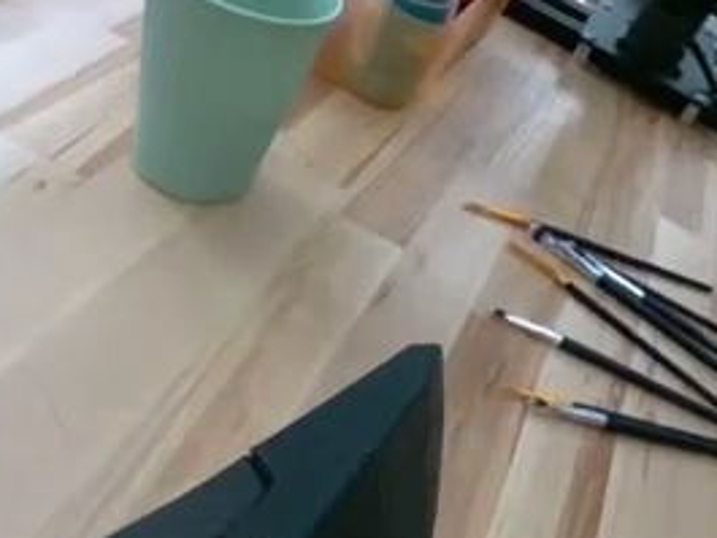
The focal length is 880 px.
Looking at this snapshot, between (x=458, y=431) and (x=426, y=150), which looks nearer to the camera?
(x=458, y=431)

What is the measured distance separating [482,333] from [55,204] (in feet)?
0.647

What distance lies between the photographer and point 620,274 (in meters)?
0.505

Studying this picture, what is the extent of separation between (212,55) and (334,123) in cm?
16.6

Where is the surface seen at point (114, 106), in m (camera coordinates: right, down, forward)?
(-0.118, -0.082, 0.468)

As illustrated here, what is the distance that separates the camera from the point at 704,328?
497mm

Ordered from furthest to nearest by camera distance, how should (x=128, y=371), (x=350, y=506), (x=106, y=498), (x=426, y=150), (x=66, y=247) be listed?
(x=426, y=150) → (x=66, y=247) → (x=128, y=371) → (x=106, y=498) → (x=350, y=506)

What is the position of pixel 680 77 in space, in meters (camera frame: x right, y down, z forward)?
(0.283, -0.170, 0.733)

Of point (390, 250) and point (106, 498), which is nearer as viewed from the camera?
point (106, 498)

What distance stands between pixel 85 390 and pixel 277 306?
91 mm

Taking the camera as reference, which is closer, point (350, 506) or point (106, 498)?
point (350, 506)

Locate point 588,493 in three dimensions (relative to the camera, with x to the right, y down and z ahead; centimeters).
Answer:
(9.9, 9.7, 36.9)

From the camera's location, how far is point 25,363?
1.103 feet

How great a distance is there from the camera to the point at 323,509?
6.8cm

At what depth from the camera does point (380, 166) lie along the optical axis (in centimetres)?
51.1

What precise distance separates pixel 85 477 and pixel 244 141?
165 mm

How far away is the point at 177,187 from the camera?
0.424 metres

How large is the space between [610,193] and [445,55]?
148 mm

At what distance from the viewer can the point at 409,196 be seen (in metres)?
0.498

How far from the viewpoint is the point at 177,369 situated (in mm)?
355

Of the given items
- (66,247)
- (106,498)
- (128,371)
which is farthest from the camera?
(66,247)

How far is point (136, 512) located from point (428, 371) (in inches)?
9.06

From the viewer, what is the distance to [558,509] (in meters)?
0.358
